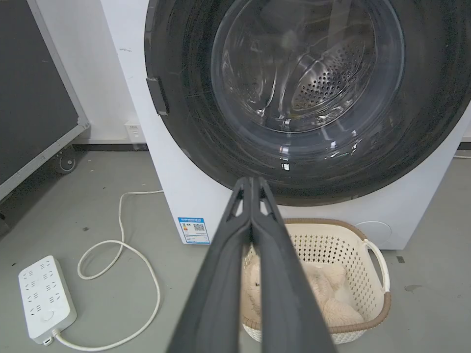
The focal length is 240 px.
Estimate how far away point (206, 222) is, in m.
0.624
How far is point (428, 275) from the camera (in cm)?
61.4
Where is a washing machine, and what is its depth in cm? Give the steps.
Pixel: (311, 93)
Endpoints: (141, 124), (467, 124)
Apparent size = 467 - 141 = 326 px
Physical size ≈ 60.2 cm
Distance from the camera = focal length * physical size / apparent size = 240 * 60.2 / 326 = 44.3 cm
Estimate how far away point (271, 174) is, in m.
0.471
